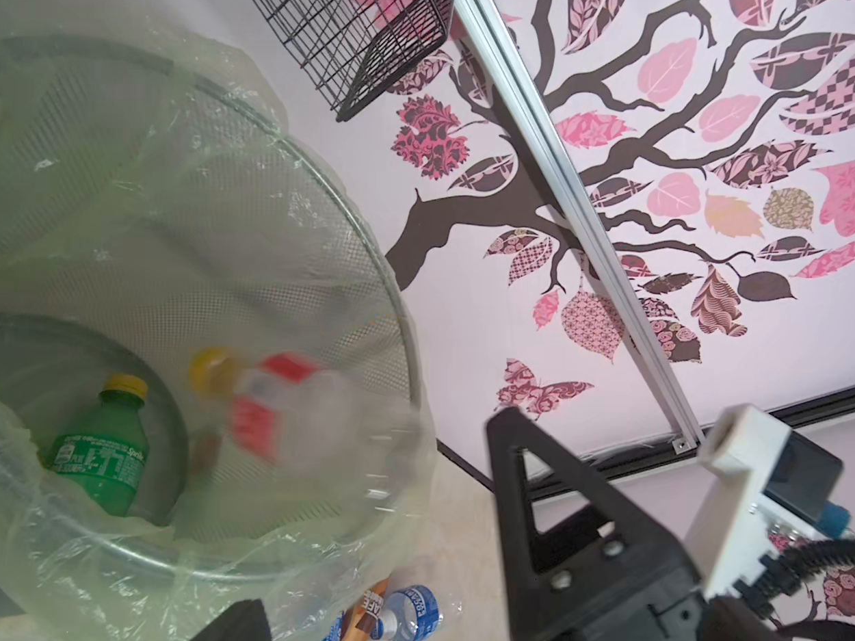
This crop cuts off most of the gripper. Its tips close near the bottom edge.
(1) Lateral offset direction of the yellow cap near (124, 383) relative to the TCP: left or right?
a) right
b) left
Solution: b
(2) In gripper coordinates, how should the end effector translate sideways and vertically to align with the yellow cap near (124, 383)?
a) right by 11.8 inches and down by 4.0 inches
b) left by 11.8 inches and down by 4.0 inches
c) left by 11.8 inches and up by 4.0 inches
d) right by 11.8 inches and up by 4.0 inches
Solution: b
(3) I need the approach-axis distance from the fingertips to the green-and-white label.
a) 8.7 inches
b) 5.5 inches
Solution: a
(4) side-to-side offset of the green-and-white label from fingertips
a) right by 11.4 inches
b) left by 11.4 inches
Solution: b
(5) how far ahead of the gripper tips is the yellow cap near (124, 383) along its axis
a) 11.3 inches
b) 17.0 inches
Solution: a
